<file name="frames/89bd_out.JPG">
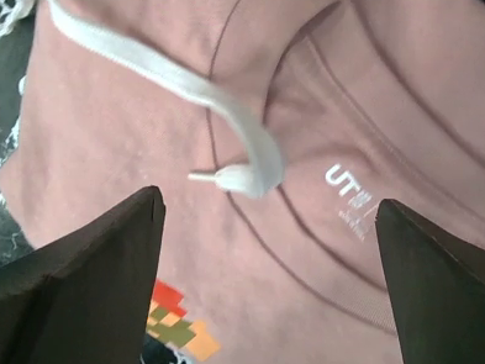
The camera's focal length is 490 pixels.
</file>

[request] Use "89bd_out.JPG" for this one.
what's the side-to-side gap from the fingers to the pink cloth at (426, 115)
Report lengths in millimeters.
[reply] 59 mm right.
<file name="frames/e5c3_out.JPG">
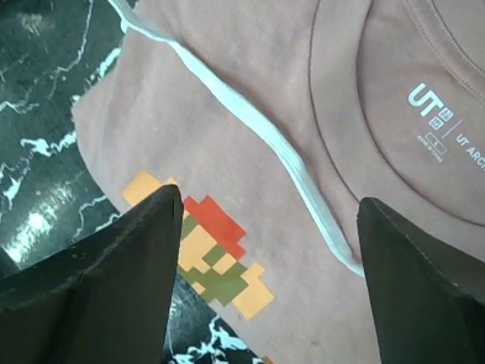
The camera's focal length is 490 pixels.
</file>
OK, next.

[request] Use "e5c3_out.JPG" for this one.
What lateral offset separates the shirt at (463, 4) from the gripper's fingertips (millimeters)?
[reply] About 84 mm right, I think.
